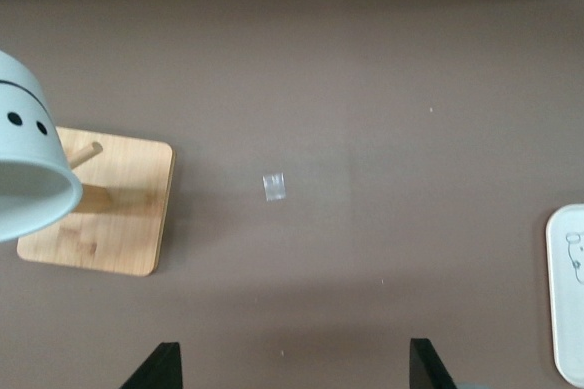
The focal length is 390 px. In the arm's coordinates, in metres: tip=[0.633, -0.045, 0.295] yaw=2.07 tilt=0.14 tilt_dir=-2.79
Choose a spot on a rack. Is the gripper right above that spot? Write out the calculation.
Rack: pixel (100, 213)
Going straight down, the gripper lands at: (309, 266)
Error right in the image ≈ -0.244 m
Error up in the image ≈ 0.066 m
Image right, in the arm's axes = (cos(yaw), sin(yaw)) = (cos(2.07), sin(2.07)) = (-0.479, 0.878)
Image up, in the arm's axes = (-sin(yaw), cos(yaw)) = (-0.878, -0.479)
Move = error right · image right + error up · image up = -0.244 · (-0.479, 0.878) + 0.066 · (-0.878, -0.479) = (0.059, -0.246) m
Target = tip + move = (0.633, -0.045) + (0.059, -0.246) = (0.692, -0.291) m
Distance to move = √(0.059² + (-0.246)²) = 0.253 m
Lined up (within 0.02 m)? 0.253 ≥ 0.02, so no
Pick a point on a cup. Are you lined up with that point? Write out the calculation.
Cup: pixel (30, 173)
Going straight down, the gripper lands at: (309, 266)
Error right in the image ≈ -0.172 m
Error up in the image ≈ 0.087 m
Image right, in the arm's axes = (cos(yaw), sin(yaw)) = (cos(2.07), sin(2.07)) = (-0.479, 0.878)
Image up, in the arm's axes = (-sin(yaw), cos(yaw)) = (-0.878, -0.479)
Move = error right · image right + error up · image up = -0.172 · (-0.479, 0.878) + 0.087 · (-0.878, -0.479) = (0.006, -0.193) m
Target = tip + move = (0.633, -0.045) + (0.006, -0.193) = (0.639, -0.238) m
Distance to move = √(0.006² + (-0.193)²) = 0.193 m
Lined up (within 0.02 m)? 0.193 ≥ 0.02, so no
